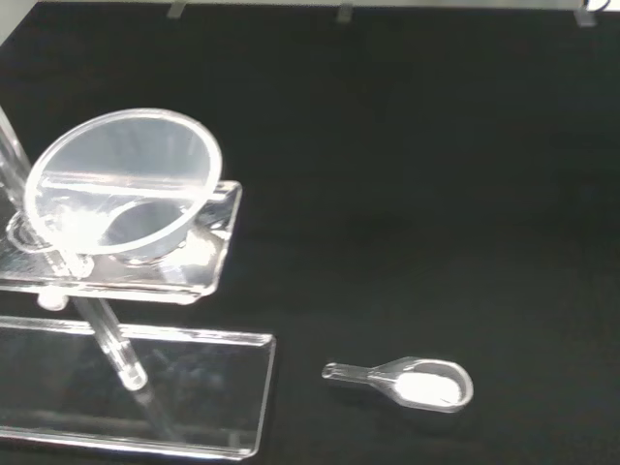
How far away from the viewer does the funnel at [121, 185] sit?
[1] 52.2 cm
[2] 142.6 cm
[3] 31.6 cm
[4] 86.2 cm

[3] 31.6 cm

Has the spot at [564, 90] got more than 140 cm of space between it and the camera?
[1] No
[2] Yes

[1] No

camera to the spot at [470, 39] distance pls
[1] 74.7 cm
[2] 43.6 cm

[1] 74.7 cm

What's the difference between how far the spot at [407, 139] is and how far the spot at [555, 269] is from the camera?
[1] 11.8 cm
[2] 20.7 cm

[1] 11.8 cm

